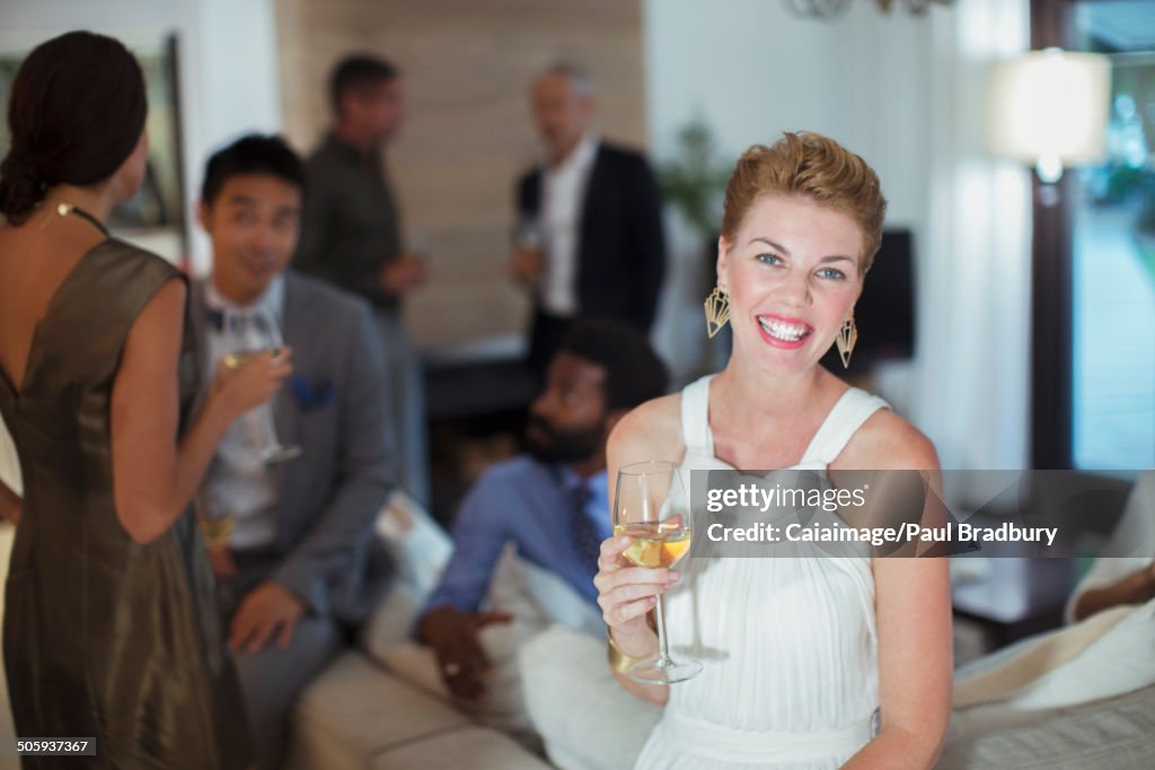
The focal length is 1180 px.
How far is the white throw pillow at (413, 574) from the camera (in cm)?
258.2
